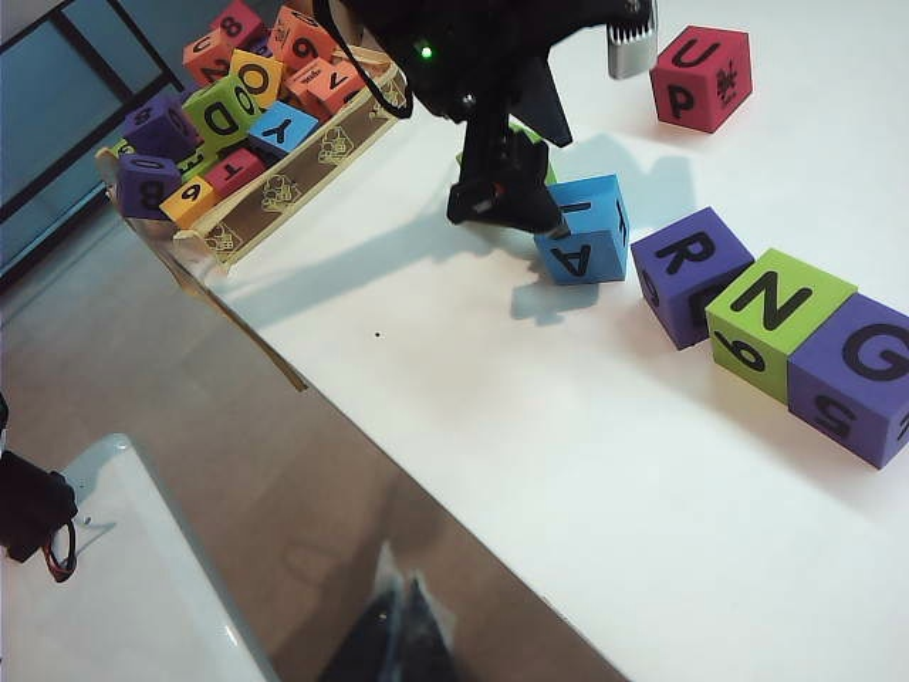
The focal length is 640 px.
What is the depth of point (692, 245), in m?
0.364
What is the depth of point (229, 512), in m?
1.476
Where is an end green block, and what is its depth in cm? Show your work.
Pixel: (781, 299)
Opposite edges: (735, 373), (804, 263)
Size in pixels = √((804 − 735)² + (373 − 263)²) = 130 px
Real size ≈ 6.6 cm
Distance from the camera = focal length × real size ÷ size in pixels = 640 × 6.6 ÷ 130 = 32.5 cm
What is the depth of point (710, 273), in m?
0.348
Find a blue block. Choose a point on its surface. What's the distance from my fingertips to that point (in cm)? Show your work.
Where the fingertips would meet: at (402, 590), depth ≈ 9.6 cm
Blue block: at (588, 256), depth ≈ 41.8 cm
Ahead = object depth − fingertip depth = 41.8 − 9.6 = 32.2 cm
Right of the fingertips ≈ 9.1 cm
Down from the fingertips ≈ -9.0 cm
Distance = √(ahead² + right² + down²) = √(32.2² + 9.1² + (-9.0)²) = 34.7 cm
